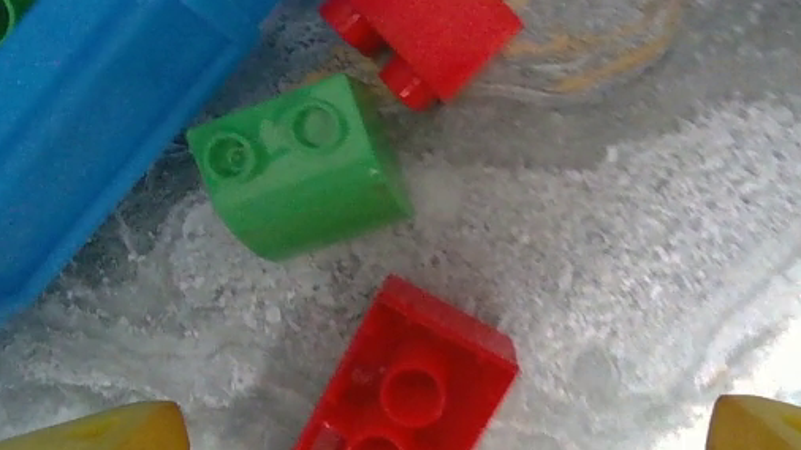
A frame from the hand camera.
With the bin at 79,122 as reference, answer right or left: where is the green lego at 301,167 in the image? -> right
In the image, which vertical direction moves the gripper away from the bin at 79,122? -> down
